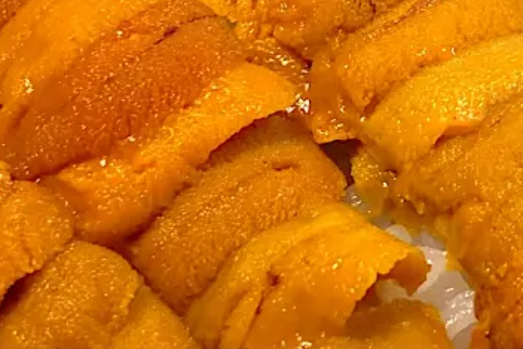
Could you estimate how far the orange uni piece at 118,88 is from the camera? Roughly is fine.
23 cm
